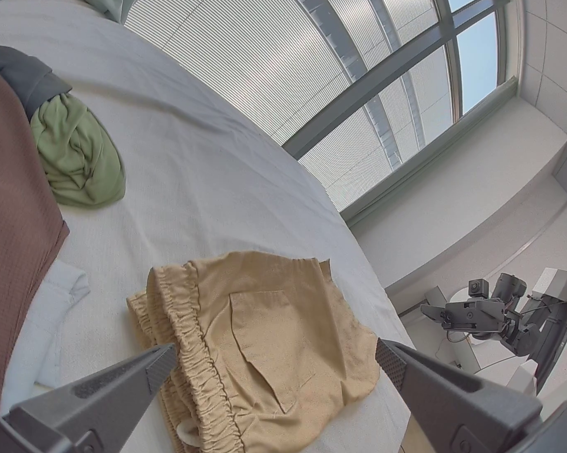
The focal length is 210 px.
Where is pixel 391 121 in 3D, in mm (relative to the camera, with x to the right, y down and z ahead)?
(887, -859, 1560)

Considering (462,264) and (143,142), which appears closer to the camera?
(143,142)

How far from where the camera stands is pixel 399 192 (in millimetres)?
1993

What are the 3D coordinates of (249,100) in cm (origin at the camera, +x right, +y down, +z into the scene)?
(-19.2, -73.7, 113.8)

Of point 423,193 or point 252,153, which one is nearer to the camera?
point 252,153

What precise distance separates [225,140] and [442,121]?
2.27m

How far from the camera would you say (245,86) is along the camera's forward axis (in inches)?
41.74

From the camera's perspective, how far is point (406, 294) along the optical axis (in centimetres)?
227.9

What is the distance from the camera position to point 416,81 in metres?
1.33

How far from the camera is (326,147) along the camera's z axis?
1.58 m

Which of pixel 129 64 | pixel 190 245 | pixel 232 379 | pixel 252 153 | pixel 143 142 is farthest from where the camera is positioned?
pixel 252 153

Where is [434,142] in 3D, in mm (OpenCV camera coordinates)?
(1455, -819, 1751)

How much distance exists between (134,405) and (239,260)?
15.8 centimetres

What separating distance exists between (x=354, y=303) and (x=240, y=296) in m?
0.45

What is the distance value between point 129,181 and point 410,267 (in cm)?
215.6

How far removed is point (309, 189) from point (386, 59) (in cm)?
115.6

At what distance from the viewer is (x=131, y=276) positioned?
6.29 inches

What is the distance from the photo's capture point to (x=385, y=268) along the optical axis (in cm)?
194.0

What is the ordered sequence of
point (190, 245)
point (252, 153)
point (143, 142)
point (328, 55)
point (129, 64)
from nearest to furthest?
point (190, 245) < point (143, 142) < point (129, 64) < point (252, 153) < point (328, 55)

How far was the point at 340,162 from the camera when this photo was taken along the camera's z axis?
1.73 metres

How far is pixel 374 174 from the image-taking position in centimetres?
197.3

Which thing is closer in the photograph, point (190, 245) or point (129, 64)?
point (190, 245)

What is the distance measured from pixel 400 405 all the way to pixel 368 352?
9.77 inches
